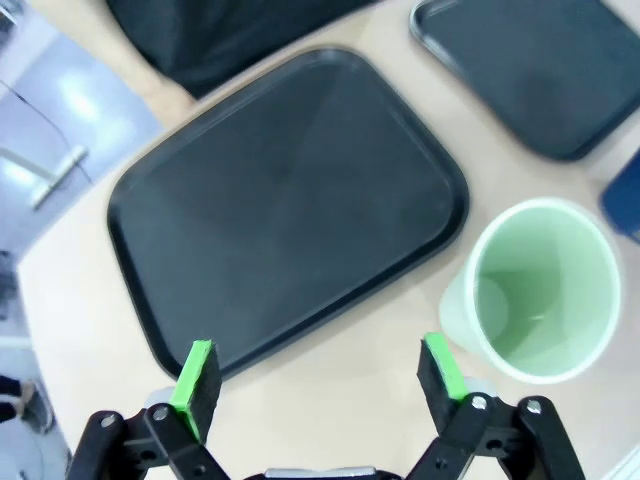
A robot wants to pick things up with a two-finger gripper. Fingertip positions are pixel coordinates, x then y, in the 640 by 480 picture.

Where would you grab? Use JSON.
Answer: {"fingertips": [[438, 371], [500, 305]]}

